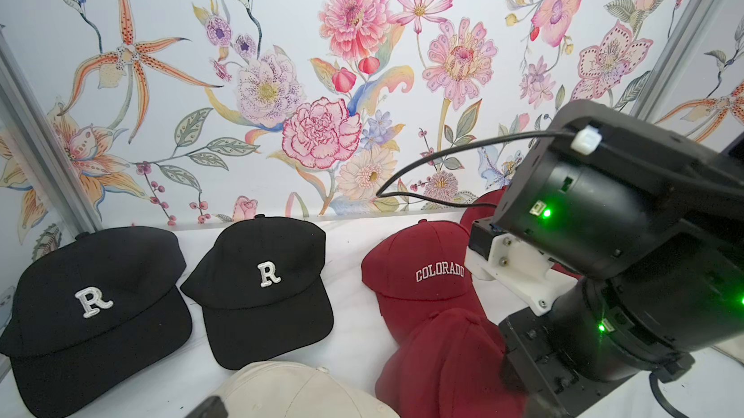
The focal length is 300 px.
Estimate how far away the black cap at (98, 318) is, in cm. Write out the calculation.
Physical size ≈ 17.8 cm
Opposite edges: (60, 248), (130, 375)
Apparent size = √((130 − 60)² + (375 − 248)²) = 145 px
Distance = focal length × physical size / apparent size = 300 × 17.8 / 145 = 36.8 cm
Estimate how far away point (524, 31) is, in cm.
58.8
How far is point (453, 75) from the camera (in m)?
0.601
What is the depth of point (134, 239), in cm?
41.3
